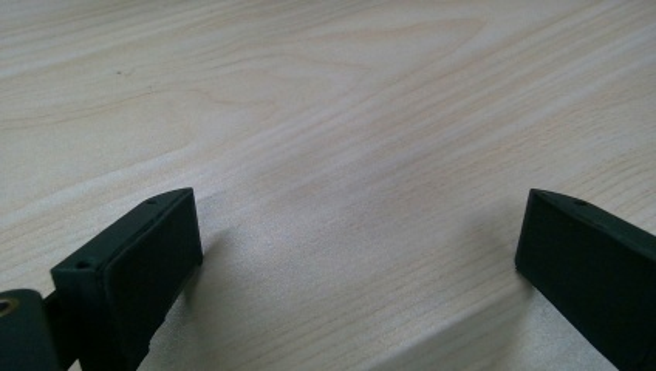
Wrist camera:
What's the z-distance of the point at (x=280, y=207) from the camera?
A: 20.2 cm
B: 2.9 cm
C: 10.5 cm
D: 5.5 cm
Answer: C: 10.5 cm
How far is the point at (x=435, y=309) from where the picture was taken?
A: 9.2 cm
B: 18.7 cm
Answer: A: 9.2 cm
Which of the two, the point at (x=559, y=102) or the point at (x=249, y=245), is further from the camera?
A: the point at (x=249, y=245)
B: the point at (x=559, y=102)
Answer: B: the point at (x=559, y=102)
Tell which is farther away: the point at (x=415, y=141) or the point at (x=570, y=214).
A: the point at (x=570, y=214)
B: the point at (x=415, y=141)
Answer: B: the point at (x=415, y=141)
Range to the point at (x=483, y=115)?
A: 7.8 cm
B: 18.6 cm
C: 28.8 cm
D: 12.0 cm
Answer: D: 12.0 cm
